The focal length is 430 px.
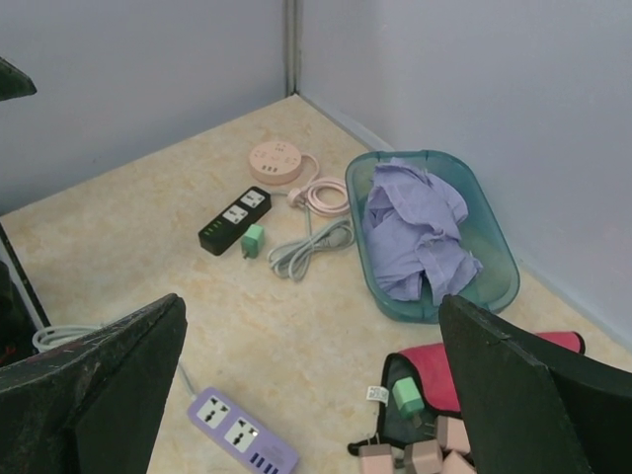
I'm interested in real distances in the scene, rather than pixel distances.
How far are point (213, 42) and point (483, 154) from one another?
60.8 cm

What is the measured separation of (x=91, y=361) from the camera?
8.7cm

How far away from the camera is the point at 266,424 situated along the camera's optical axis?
0.593m

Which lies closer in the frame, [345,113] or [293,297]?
[293,297]

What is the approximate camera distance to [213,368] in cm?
63.9

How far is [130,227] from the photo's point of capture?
2.630 feet

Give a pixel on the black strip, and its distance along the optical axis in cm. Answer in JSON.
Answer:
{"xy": [234, 219], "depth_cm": 78.2}

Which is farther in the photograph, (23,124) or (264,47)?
(264,47)

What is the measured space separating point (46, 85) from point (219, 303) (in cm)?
49.8

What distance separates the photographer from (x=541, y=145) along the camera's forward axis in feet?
2.224

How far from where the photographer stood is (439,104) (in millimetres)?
801

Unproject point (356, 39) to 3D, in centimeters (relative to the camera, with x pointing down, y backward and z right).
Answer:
(-41.2, -88.7, 8.6)

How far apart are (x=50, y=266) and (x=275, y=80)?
67.5 centimetres

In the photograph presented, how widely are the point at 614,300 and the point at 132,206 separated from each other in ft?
2.890

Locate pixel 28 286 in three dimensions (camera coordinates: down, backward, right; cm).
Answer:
(8.3, -71.6, -47.8)

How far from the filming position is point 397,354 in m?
0.645

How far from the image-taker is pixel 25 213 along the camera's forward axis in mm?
812
